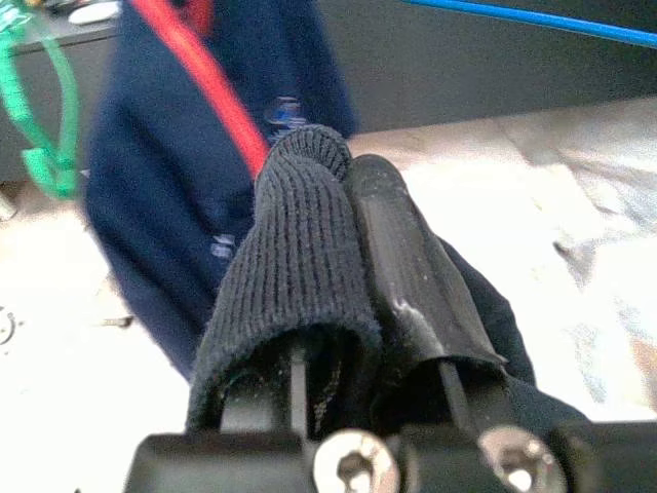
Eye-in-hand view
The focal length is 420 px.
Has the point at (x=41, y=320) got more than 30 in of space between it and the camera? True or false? True
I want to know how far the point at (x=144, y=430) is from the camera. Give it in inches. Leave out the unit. 34.9
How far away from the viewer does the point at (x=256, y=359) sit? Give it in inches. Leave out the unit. 3.0
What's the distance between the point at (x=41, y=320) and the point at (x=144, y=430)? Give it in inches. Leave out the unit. 21.4
